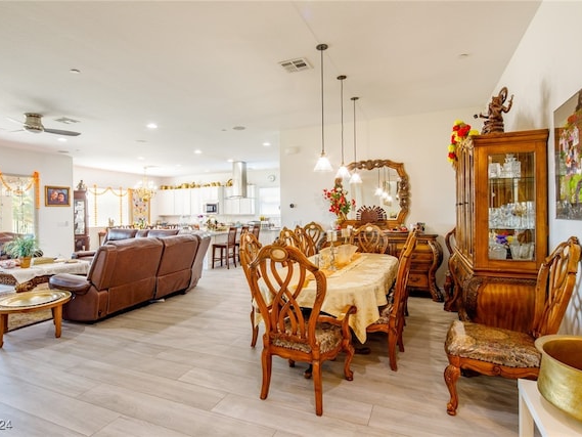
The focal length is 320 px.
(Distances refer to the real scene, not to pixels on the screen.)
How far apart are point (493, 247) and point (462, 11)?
187 centimetres

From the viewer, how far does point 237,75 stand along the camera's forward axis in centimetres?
354

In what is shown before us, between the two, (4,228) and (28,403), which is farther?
(4,228)

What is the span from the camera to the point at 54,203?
7.47m

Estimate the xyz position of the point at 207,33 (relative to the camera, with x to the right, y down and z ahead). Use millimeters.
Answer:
(-714, -1569, 2705)

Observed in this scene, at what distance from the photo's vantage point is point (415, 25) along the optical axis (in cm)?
268

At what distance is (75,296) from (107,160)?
5863mm

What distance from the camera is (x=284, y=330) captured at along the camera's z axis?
7.02ft

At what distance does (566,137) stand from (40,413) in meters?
3.83

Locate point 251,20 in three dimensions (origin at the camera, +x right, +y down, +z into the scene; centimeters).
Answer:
(-32, -157, 255)

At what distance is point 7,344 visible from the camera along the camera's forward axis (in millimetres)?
3080

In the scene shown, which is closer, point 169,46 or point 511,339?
point 511,339

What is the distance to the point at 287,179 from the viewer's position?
19.6 ft

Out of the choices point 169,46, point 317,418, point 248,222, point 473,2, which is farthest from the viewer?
point 248,222

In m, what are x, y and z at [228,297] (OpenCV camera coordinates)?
(-0.96, 1.20, 4.87)

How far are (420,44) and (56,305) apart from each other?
14.2ft

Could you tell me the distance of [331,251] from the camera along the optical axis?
3145 millimetres

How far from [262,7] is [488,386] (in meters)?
3.23

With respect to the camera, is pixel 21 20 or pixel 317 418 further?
pixel 21 20

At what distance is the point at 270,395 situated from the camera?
7.34ft

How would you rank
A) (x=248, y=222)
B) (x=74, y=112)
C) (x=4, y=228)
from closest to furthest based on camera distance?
(x=74, y=112) < (x=4, y=228) < (x=248, y=222)

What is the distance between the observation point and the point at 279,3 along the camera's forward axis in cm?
235

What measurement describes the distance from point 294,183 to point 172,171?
630 centimetres
